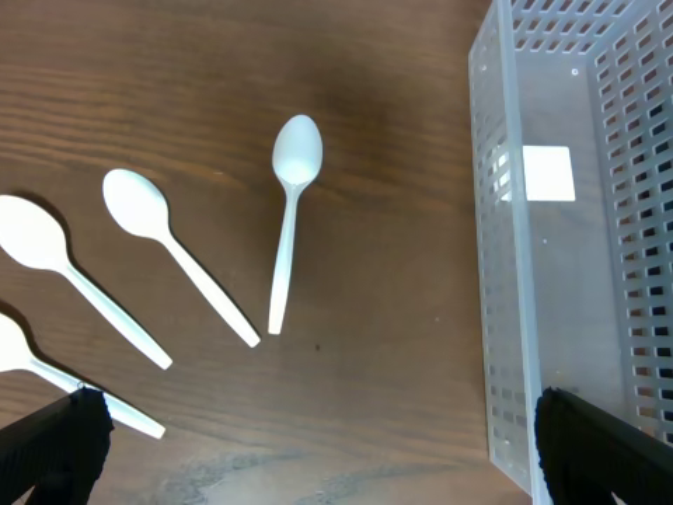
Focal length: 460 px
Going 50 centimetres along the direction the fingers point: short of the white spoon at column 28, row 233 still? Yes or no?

no

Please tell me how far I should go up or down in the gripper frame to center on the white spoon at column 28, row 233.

down by 5.6 centimetres

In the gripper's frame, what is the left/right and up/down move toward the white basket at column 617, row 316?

right by 22.4 centimetres, down by 11.8 centimetres

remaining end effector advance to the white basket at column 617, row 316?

around 21.1 centimetres

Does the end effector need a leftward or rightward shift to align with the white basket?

right

